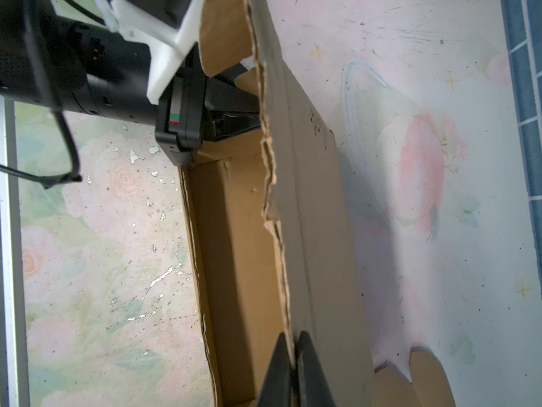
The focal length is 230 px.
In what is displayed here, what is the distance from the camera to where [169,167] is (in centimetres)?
30.2

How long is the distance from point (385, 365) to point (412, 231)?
0.18m

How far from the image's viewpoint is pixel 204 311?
27.5 cm

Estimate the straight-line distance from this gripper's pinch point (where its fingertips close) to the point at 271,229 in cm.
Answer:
4.7

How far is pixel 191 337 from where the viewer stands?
0.934 ft

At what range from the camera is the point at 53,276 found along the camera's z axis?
0.28 metres

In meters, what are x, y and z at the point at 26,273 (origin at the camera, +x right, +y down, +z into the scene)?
(-0.272, 0.073, 0.280)

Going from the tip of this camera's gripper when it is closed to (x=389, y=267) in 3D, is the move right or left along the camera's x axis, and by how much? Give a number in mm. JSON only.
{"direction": "right", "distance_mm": 163}

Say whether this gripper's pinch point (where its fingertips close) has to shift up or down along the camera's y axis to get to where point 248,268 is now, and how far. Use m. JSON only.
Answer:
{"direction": "down", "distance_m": 0.022}

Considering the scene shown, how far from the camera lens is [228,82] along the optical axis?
178 millimetres

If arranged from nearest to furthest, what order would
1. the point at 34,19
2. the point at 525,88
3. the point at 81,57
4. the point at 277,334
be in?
the point at 34,19 → the point at 81,57 → the point at 277,334 → the point at 525,88

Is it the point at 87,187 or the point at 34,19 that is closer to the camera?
the point at 34,19

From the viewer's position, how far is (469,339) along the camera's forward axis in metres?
0.31

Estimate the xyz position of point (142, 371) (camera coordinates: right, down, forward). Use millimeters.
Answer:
(-151, 187, 278)

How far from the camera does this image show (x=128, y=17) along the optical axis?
4.29 inches

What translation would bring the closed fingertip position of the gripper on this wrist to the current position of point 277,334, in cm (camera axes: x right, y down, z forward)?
(0.2, 9.5, 18.2)

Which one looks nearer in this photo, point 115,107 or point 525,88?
point 115,107

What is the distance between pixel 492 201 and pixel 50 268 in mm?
611

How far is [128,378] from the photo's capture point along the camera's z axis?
0.28 meters

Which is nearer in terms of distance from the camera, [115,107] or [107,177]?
[115,107]

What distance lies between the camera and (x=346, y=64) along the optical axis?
336 mm

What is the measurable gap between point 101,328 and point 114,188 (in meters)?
0.15

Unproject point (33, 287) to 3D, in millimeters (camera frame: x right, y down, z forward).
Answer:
(-265, 88, 279)

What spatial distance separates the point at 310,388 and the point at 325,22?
411 millimetres

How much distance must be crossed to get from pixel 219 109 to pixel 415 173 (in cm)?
30.1

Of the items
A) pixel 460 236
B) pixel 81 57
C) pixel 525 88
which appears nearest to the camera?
pixel 81 57

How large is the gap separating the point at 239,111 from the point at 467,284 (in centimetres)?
39.6
